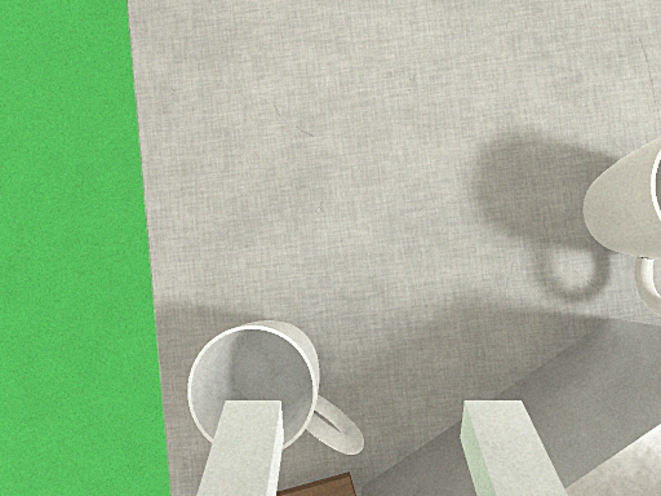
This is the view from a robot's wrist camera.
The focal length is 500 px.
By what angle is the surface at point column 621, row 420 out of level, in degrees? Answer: 90°.
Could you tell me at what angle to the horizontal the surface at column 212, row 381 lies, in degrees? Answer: 87°.
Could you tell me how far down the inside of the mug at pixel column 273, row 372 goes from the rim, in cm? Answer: 8 cm.
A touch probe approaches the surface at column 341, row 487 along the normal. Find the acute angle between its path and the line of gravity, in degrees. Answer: 1°.
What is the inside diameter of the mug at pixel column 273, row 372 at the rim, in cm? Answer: 7 cm.
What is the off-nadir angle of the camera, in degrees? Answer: 4°.
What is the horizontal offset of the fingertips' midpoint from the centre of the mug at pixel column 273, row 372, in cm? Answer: 7 cm.
